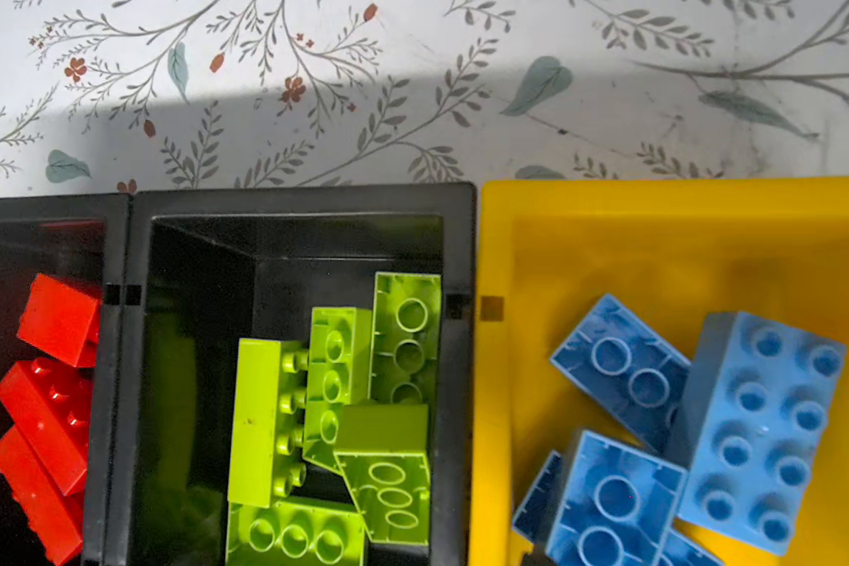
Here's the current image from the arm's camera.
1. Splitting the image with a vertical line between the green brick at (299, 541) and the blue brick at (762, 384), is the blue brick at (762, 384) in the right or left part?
right
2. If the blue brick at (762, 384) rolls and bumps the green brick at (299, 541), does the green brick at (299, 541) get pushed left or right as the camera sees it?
left
